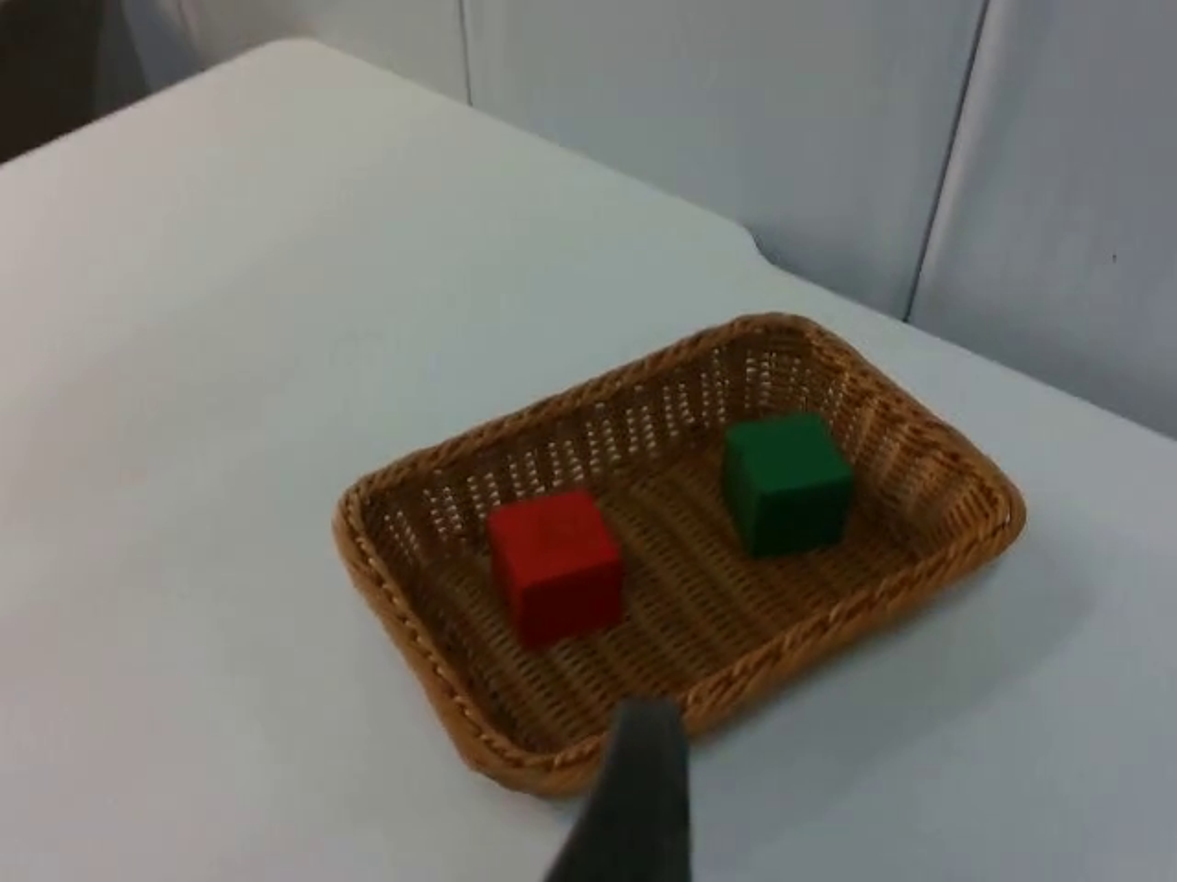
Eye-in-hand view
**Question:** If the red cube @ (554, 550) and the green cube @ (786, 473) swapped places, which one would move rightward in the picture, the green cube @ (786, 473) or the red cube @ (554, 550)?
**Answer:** the red cube

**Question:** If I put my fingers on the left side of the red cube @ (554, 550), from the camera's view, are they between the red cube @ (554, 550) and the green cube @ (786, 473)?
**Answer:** no

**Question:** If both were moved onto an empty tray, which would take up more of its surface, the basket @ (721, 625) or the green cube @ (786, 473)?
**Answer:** the basket

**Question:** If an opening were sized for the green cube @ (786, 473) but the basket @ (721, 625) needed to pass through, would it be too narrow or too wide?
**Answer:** too narrow

